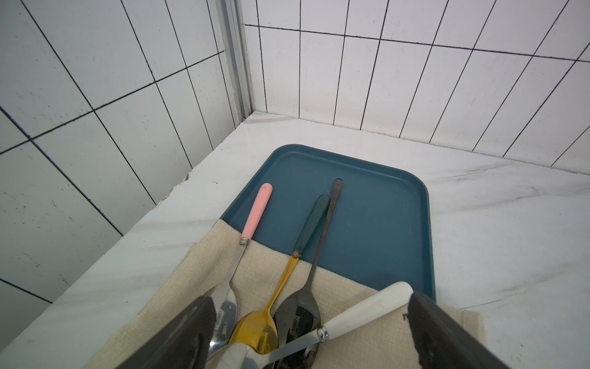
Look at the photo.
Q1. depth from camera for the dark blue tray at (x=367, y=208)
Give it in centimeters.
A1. Roughly 27.8 cm

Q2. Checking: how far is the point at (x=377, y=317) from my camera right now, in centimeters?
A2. Roughly 18.5 cm

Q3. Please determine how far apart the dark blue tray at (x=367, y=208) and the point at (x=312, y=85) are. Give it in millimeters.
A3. Roughly 291 mm

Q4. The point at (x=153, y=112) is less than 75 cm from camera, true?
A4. Yes

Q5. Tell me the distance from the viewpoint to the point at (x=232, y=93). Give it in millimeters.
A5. Roughly 486 mm

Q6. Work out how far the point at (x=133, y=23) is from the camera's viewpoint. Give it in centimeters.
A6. Roughly 27.7 cm

